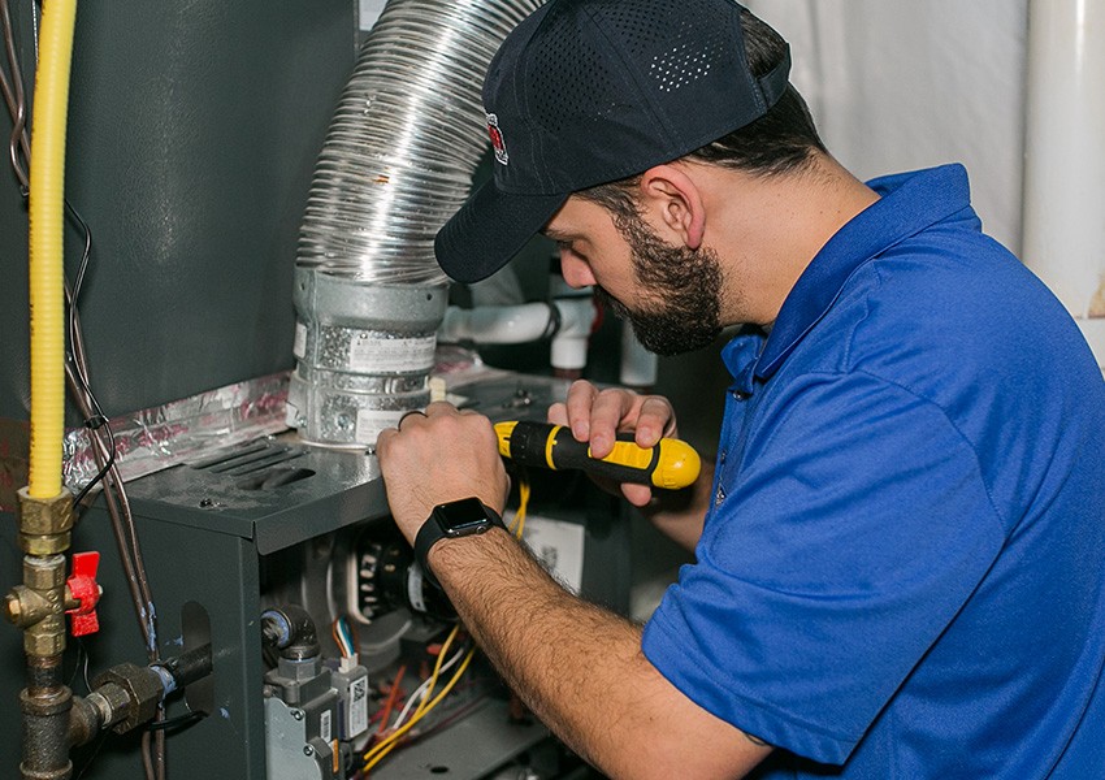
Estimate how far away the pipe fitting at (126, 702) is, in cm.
101.8
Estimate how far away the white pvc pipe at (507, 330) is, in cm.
160.4
